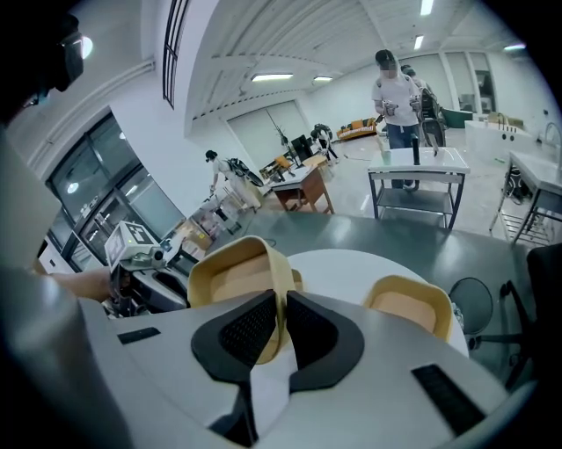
Operator: depth from camera for pixel x=208, y=125
Reply in plain English.
Robot: Close to 2.65 m.
Operator: Need depth of pixel x=369, y=148 from the camera. Reply in plain English.
Robot: Around 2.98 m.
Operator: what is distance between pixel x=214, y=111 and pixel x=369, y=148
Reply in plain English.
Robot: It comes to 4.20 m.
Operator: is pixel x=207, y=324 closer than 0.1 m to the camera
Return a boolean.
Robot: True
